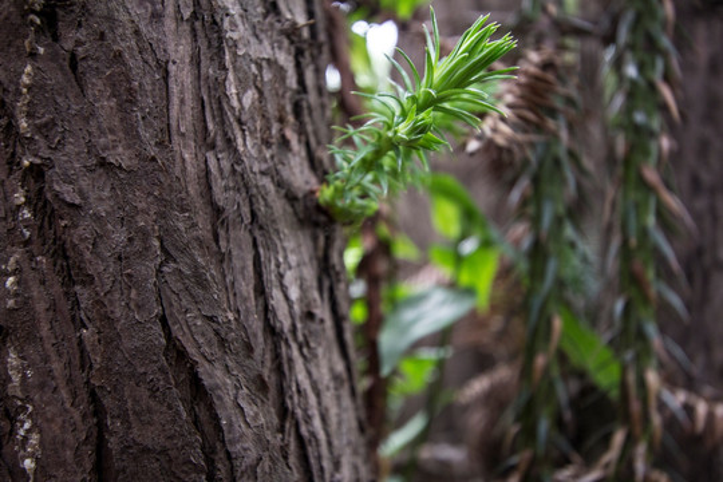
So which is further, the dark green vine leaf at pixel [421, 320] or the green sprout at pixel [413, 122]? dark green vine leaf
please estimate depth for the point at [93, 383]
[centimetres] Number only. 33.6
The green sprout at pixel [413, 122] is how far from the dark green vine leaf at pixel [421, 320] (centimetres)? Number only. 28.4
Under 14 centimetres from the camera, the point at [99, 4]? No.
